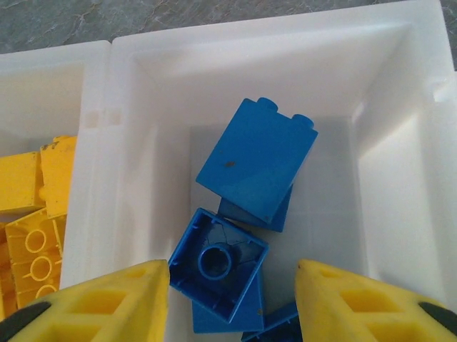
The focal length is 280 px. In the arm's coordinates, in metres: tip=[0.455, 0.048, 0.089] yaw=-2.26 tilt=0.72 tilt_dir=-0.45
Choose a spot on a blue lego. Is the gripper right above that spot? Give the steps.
Blue lego: at (215, 263)
Spot straight below the gripper: (240, 268)
Error right in the image ≈ -0.010 m
Error up in the image ≈ 0.002 m
Image right, in the arm's axes = (cos(yaw), sin(yaw)) = (cos(-2.26), sin(-2.26)) = (-0.636, -0.772)
Image up, in the arm's axes = (-sin(yaw), cos(yaw)) = (0.772, -0.636)
Move = error right * image right + error up * image up = -0.010 * (-0.636, -0.772) + 0.002 * (0.772, -0.636) = (0.008, 0.006) m
Goal = tip + move = (0.455, 0.048) + (0.008, 0.006) = (0.463, 0.054) m
Distance to move = sqrt(0.008^2 + 0.006^2) = 0.010 m
Lined up (within 0.02 m)? 0.010 < 0.02, so yes
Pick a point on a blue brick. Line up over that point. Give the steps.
Blue brick: at (248, 320)
Spot straight below the gripper: (240, 268)
Error right in the image ≈ 0.000 m
Error up in the image ≈ -0.023 m
Image right, in the arm's axes = (cos(yaw), sin(yaw)) = (cos(-2.26), sin(-2.26)) = (-0.636, -0.772)
Image up, in the arm's axes = (-sin(yaw), cos(yaw)) = (0.772, -0.636)
Move = error right * image right + error up * image up = 0.000 * (-0.636, -0.772) + (-0.023) * (0.772, -0.636) = (-0.018, 0.015) m
Goal = tip + move = (0.455, 0.048) + (-0.018, 0.015) = (0.437, 0.063) m
Distance to move = sqrt((-0.018)^2 + 0.015^2) = 0.023 m
Lined up already (within 0.02 m)? 0.023 >= 0.02, so no
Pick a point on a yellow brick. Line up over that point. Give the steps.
Yellow brick: at (21, 178)
Spot straight below the gripper: (240, 268)
Error right in the image ≈ -0.127 m
Error up in the image ≈ 0.043 m
Image right, in the arm's axes = (cos(yaw), sin(yaw)) = (cos(-2.26), sin(-2.26)) = (-0.636, -0.772)
Image up, in the arm's axes = (-sin(yaw), cos(yaw)) = (0.772, -0.636)
Move = error right * image right + error up * image up = -0.127 * (-0.636, -0.772) + 0.043 * (0.772, -0.636) = (0.114, 0.071) m
Goal = tip + move = (0.455, 0.048) + (0.114, 0.071) = (0.569, 0.119) m
Distance to move = sqrt(0.114^2 + 0.071^2) = 0.134 m
Lined up already (within 0.02 m)? 0.134 >= 0.02, so no
